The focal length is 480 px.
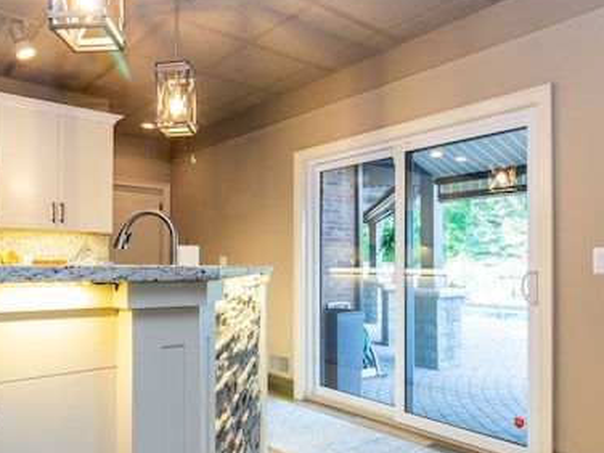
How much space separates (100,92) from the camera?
4276mm

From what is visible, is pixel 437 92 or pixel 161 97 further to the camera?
pixel 437 92

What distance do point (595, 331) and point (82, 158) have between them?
150 inches

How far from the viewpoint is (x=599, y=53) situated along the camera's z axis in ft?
9.22

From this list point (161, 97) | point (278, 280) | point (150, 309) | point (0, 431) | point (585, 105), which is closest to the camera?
point (0, 431)

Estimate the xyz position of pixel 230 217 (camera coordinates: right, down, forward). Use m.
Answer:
(-0.76, -0.08, 4.95)

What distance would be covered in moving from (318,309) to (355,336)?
40 cm

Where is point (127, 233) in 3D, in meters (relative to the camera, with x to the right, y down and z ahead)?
(-0.60, 0.02, 1.59)

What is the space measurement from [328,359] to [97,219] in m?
2.37

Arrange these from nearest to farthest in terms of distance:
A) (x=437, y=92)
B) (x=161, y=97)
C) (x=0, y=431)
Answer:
(x=0, y=431) < (x=161, y=97) < (x=437, y=92)

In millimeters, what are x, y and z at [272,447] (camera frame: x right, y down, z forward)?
(-190, 1383, 2914)

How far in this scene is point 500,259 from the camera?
3.18m

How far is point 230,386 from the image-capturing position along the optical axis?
5.60ft

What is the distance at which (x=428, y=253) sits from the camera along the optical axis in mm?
3532

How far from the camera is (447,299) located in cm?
341

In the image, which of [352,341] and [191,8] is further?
[352,341]

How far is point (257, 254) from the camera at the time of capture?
4.64 meters

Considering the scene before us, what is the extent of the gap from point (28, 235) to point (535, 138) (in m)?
3.80

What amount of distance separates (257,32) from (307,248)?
5.76ft

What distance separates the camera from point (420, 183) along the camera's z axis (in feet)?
11.9

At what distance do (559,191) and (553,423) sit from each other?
1239 millimetres

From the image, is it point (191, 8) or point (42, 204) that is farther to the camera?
point (42, 204)

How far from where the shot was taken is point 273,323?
439 centimetres
